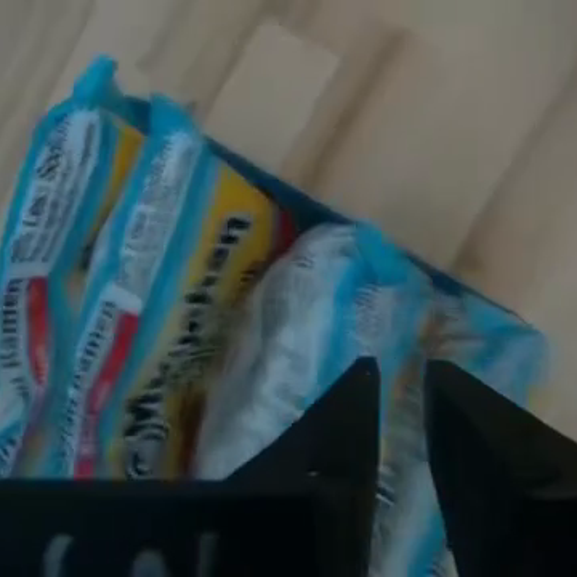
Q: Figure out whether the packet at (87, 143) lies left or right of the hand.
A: That's left.
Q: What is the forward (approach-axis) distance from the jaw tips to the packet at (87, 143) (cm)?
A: About 4.1 cm along the axis.
